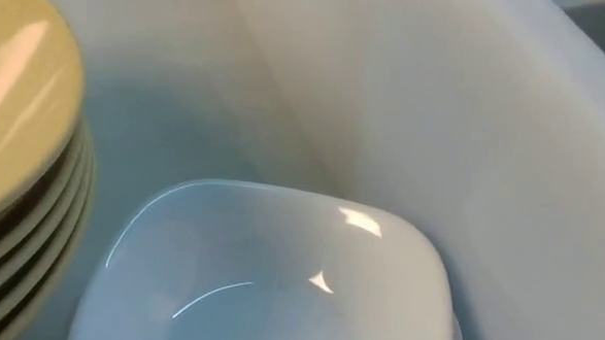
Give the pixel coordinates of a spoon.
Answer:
No spoon in this image
closer to camera: the tub at pixel (518, 160) or the point at (288, 143)?
Answer:
The tub at pixel (518, 160)
How far is the point at (403, 48) to the point at (193, 73)? Report lengths in centimeters.
Answer:
17.4 centimetres
How much distance lies between the point at (488, 150) and the point at (410, 262), point to point? Report lengths in centimeters.
Answer:
5.3 centimetres
